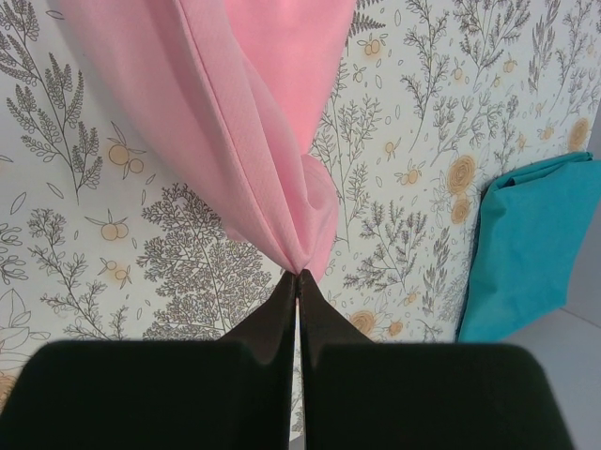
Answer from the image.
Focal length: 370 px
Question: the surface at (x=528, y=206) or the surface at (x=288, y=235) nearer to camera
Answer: The surface at (x=288, y=235).

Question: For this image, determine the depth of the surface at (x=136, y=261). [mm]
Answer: Roughly 238 mm.

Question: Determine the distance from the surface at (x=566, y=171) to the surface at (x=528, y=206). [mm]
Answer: Roughly 80 mm.

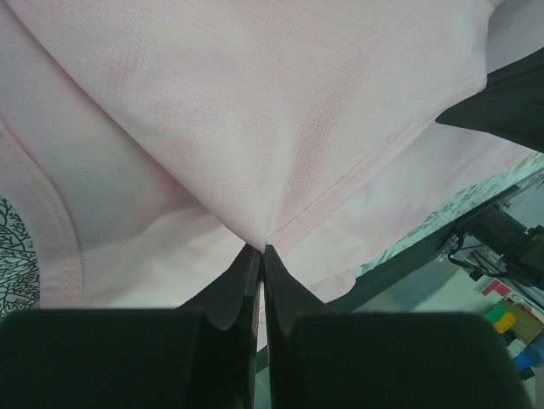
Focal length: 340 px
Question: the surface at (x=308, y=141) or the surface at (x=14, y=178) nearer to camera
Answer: The surface at (x=14, y=178).

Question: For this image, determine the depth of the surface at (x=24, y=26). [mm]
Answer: Roughly 80 mm.

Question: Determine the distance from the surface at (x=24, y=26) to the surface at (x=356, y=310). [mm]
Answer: Roughly 517 mm.

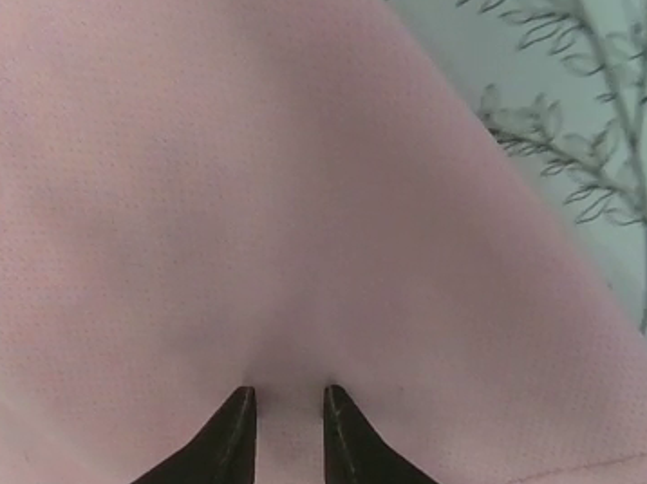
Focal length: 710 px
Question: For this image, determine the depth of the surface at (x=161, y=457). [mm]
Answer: Roughly 153 mm.

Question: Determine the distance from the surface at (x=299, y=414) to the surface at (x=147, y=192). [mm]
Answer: Roughly 56 mm.

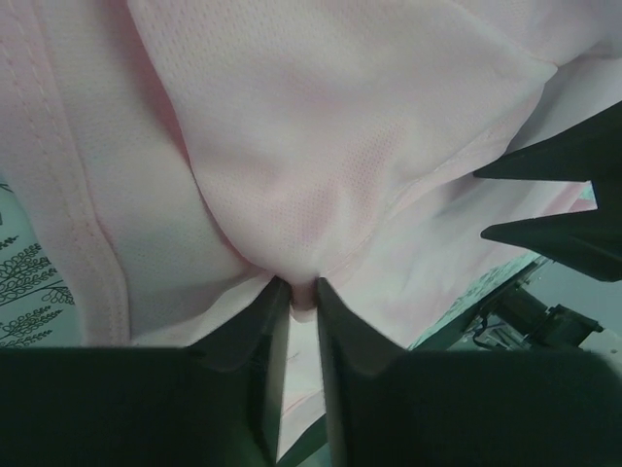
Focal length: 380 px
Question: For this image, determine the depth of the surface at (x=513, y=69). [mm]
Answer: Roughly 151 mm.

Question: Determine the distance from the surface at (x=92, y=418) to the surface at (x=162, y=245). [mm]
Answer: Roughly 89 mm.

